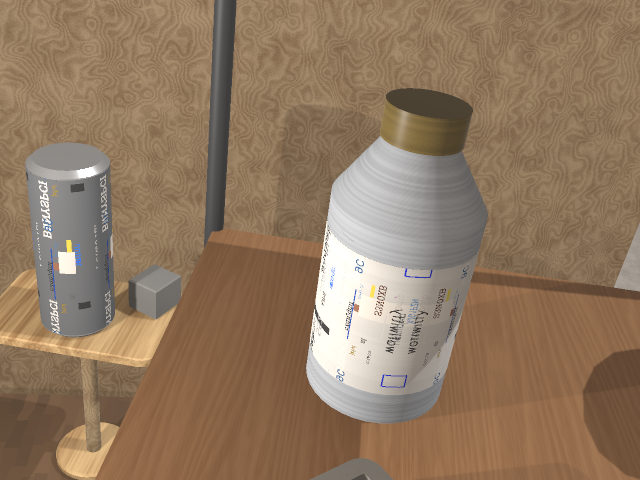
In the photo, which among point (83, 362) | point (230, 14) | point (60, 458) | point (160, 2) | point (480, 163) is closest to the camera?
point (230, 14)

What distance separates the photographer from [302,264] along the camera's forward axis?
1.207ft

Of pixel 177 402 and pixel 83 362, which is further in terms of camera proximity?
pixel 83 362

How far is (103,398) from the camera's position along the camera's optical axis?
0.675 metres

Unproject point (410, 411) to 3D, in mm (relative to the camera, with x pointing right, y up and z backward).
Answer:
(36, -67, -275)

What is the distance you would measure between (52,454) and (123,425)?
0.405m

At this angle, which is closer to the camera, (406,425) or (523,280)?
(406,425)

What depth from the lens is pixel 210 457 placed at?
0.249 m

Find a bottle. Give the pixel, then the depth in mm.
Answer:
(397, 262), 237 mm

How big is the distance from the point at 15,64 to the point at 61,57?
55 millimetres

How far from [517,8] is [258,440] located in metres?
0.728

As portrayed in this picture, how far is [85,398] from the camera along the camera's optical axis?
1.892 ft

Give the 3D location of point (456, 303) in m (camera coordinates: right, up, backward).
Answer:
(0.050, -0.023, -0.256)

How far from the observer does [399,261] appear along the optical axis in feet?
0.777

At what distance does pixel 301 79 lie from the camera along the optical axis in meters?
0.863

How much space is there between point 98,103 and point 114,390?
46.9 cm

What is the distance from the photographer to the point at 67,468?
1.934 feet

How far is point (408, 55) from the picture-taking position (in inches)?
33.79
